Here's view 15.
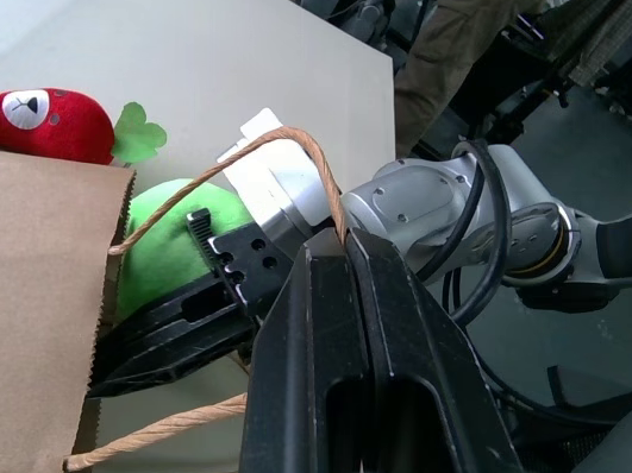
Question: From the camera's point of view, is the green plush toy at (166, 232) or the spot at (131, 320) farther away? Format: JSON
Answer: {"value": "green plush toy at (166, 232)"}

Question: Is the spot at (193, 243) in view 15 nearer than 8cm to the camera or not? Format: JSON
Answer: {"value": false}

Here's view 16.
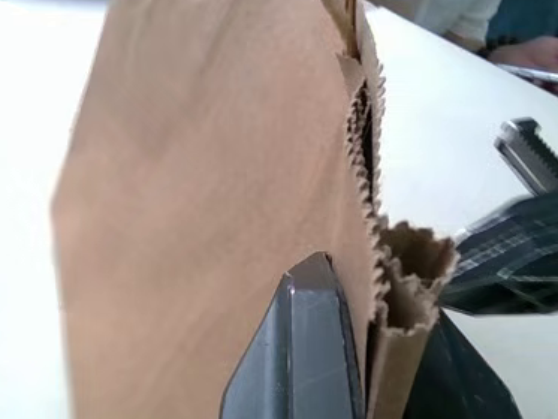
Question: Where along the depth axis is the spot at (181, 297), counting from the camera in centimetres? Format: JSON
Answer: {"value_cm": 13.8}

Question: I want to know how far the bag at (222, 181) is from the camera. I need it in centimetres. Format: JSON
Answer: {"value_cm": 13.1}

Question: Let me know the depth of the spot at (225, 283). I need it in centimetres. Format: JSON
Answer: {"value_cm": 12.3}

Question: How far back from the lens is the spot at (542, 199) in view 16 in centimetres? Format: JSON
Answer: {"value_cm": 17.3}

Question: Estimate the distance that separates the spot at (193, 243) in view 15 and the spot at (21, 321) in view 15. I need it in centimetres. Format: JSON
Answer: {"value_cm": 7.5}

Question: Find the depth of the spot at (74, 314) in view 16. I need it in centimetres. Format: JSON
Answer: {"value_cm": 20.6}

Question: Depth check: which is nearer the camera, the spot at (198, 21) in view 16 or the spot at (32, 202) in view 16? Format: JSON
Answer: {"value": "spot at (198, 21) in view 16"}

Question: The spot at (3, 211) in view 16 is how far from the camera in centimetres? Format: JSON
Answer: {"value_cm": 24.7}

